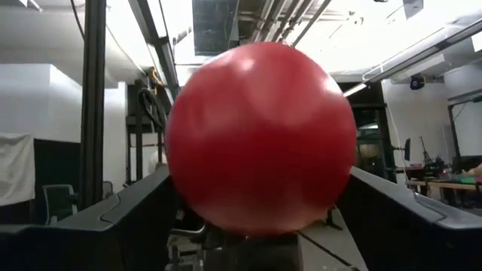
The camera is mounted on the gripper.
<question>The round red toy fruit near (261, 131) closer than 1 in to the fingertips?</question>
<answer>nope</answer>
